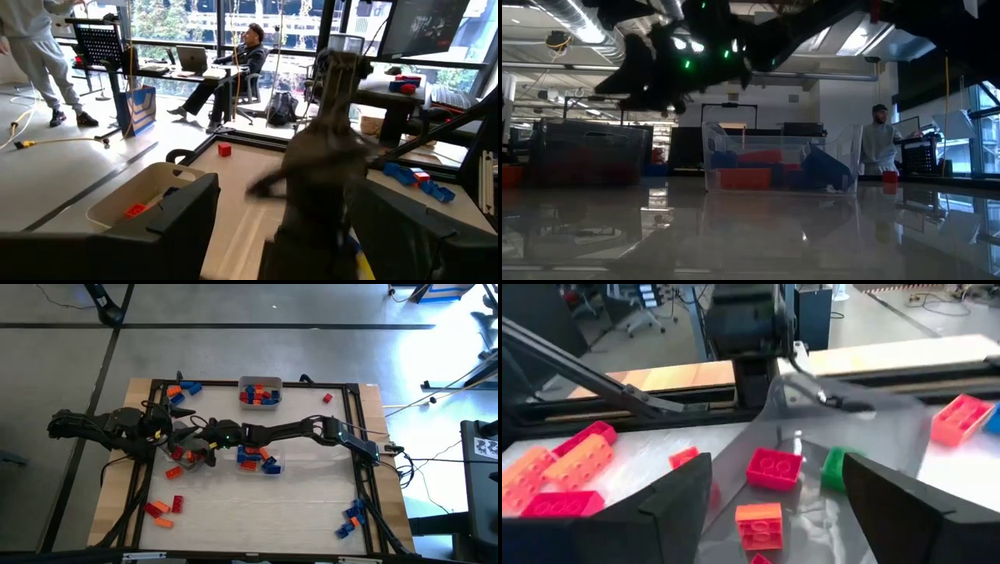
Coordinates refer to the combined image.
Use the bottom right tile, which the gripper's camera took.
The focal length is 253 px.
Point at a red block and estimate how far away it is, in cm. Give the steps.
Position in the image: (774, 469)
Opposite edges: (749, 465), (797, 474)
Size in the image = √((797 − 749)² + (474 − 465)²) = 49 px
True size ≈ 4.6 cm
Distance = focal length × true size ÷ size in the image = 253 × 4.6 ÷ 49 = 23.8 cm
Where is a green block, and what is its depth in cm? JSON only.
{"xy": [835, 467], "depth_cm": 23.7}
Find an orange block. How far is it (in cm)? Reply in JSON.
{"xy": [759, 521], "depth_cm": 17.5}
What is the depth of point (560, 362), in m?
0.279
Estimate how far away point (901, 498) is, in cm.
7.0
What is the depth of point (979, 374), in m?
0.334
